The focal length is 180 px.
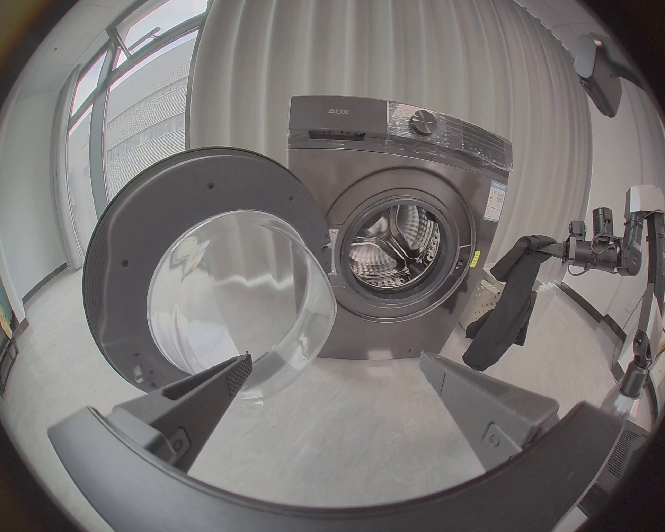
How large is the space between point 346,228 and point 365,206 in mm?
71

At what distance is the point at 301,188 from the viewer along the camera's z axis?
29.6 centimetres

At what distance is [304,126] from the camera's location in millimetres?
322

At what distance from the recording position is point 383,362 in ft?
2.27

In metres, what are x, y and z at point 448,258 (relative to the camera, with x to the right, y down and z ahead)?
(0.341, -0.022, 0.476)

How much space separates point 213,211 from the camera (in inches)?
7.67

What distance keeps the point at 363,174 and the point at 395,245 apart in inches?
17.92

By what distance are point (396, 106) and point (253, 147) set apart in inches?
30.52

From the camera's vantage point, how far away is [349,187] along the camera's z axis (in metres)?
0.40

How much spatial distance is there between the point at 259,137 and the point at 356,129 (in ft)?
2.35

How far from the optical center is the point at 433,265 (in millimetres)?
547

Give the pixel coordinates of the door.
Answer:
(208, 270)

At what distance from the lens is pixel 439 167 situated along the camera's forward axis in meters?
0.36

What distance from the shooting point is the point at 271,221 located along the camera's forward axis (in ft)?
0.89

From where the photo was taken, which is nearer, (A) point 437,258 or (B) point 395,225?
(A) point 437,258

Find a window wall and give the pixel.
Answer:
(132, 118)

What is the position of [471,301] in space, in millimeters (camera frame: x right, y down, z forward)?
(726, 188, 789)

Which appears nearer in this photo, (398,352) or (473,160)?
(473,160)

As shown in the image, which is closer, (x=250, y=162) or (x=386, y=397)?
(x=250, y=162)
